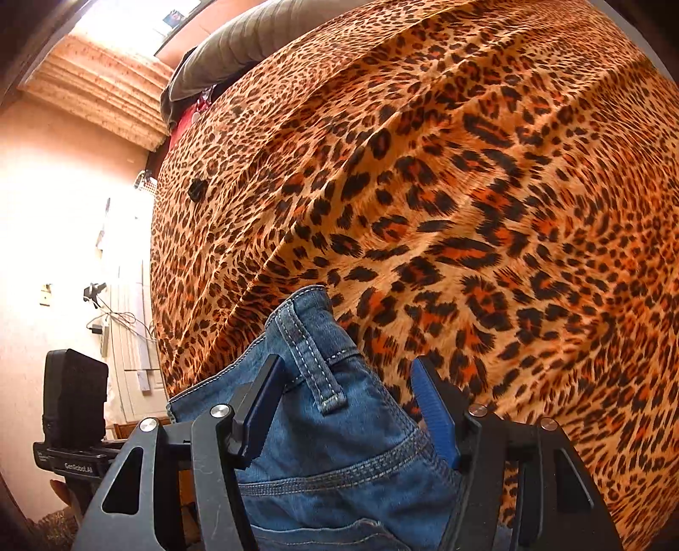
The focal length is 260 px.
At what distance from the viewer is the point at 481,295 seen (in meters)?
0.121

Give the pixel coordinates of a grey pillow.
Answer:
(238,51)

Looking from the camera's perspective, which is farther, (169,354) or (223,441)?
(169,354)

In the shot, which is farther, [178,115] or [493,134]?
[178,115]

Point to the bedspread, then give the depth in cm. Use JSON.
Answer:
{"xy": [467, 191], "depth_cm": 12.8}

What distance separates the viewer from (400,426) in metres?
0.101

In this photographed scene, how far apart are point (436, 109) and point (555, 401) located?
7.50 inches

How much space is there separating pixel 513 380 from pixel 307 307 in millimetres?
112

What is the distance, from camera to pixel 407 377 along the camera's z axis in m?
0.128

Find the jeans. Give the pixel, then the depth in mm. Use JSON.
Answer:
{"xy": [340, 449], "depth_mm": 104}

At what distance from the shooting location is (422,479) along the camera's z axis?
0.297 feet

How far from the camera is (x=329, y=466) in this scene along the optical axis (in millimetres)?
104

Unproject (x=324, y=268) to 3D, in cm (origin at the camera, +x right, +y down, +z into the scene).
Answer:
(-1.2, -1.3, 15.5)

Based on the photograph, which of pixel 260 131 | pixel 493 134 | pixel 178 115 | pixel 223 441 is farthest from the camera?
pixel 178 115

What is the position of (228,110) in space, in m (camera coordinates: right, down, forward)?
(-0.147, -0.227, 0.244)

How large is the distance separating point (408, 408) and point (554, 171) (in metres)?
0.167

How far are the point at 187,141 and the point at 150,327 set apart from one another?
126.4cm

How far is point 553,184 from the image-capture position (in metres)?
0.108

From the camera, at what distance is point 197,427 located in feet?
0.205

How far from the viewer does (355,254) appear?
15.0 centimetres
